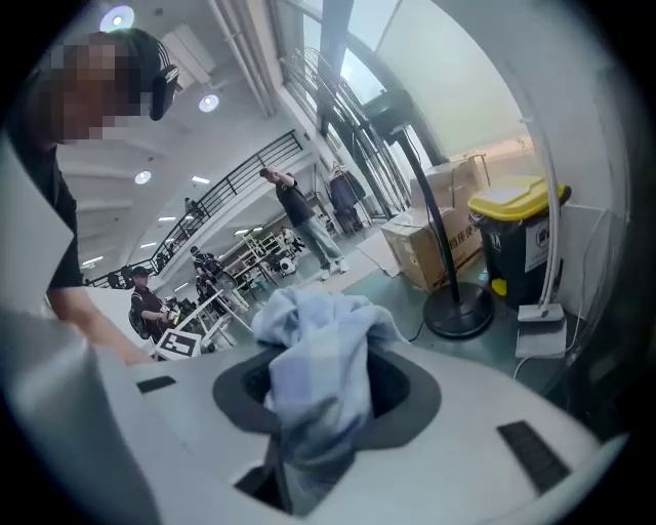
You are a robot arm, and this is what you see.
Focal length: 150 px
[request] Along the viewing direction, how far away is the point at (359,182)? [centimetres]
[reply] 302.0
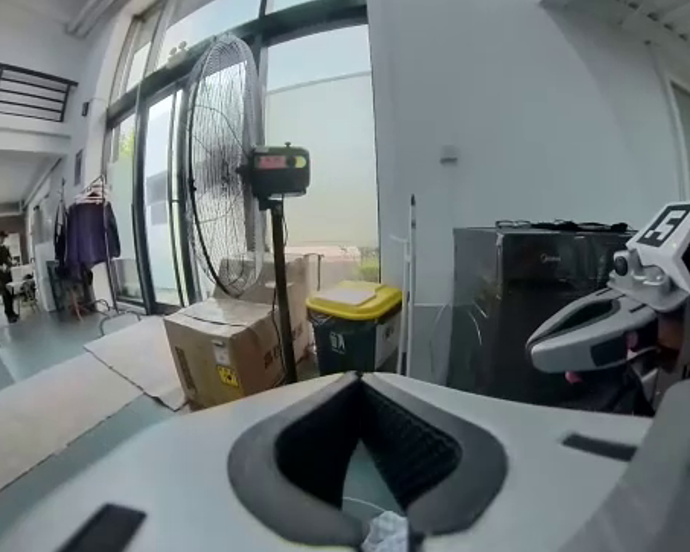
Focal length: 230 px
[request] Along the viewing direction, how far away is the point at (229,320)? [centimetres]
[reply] 94.9
